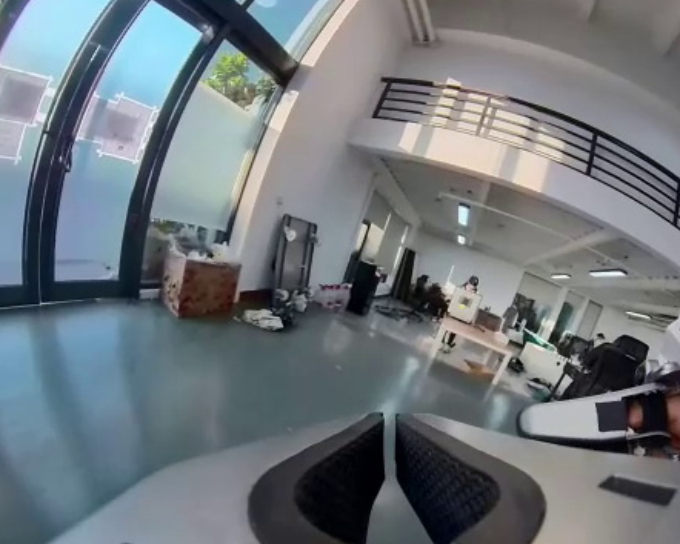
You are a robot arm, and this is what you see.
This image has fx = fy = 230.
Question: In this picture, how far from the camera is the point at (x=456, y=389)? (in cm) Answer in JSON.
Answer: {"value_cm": 197}

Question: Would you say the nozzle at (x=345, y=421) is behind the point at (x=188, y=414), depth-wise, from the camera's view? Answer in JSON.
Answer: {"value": null}

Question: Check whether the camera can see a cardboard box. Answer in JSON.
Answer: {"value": true}

